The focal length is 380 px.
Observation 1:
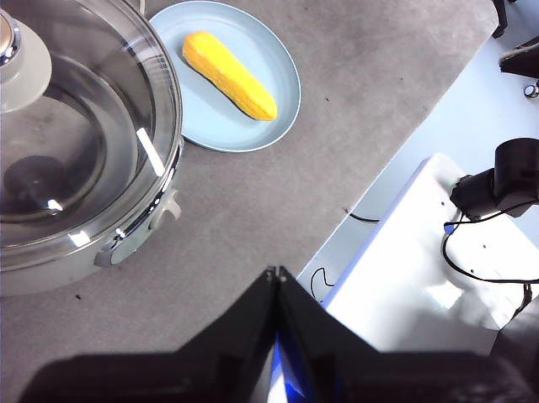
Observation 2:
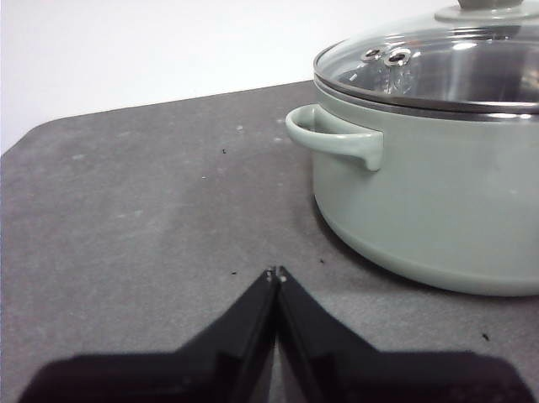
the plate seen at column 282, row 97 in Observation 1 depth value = 0.49 m
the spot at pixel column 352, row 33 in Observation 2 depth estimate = 0.75 m
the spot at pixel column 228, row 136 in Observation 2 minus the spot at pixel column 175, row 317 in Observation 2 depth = 0.28 m
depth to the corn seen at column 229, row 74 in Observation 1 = 0.44 m
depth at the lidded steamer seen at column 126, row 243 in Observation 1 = 0.29 m
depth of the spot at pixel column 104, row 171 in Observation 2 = 0.50 m
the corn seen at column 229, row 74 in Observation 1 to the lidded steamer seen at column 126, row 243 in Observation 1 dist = 0.24 m
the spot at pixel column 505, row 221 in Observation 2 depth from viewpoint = 0.21 m
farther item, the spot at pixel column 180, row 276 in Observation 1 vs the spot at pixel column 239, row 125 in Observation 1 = the spot at pixel column 239, row 125 in Observation 1
